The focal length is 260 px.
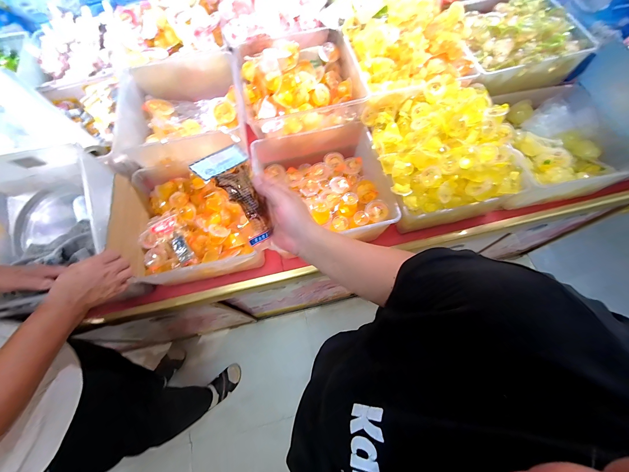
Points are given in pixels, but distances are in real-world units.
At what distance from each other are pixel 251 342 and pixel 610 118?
154.0 cm

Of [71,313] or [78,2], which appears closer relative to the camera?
[71,313]

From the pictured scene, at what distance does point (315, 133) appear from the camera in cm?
69.7

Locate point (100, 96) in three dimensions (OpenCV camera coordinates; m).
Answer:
(-0.560, -0.365, 0.693)

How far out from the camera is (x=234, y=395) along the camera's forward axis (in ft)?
3.898

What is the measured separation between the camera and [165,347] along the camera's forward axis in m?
1.273

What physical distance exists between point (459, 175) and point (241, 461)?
1.355 meters

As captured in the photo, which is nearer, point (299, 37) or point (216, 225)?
point (216, 225)

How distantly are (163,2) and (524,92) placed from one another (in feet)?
3.544

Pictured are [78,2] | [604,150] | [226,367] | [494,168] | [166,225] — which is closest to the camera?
[494,168]

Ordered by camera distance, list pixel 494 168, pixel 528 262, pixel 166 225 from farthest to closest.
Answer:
pixel 528 262
pixel 166 225
pixel 494 168

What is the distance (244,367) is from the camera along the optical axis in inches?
48.54

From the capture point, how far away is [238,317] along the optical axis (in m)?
1.203

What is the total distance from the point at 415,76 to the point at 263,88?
40.1cm

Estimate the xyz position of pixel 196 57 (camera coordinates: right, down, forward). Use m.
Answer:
(-0.328, -0.494, 0.733)

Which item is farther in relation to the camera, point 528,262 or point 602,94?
point 528,262

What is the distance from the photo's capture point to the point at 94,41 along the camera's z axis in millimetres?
809

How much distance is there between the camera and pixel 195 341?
130.2 cm

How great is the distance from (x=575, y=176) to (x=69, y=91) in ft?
4.335

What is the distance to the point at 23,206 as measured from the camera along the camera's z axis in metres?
0.622

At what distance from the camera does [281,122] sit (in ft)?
2.206

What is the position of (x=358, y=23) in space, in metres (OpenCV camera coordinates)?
(0.119, -0.580, 0.722)

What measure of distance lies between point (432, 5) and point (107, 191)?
0.957 metres
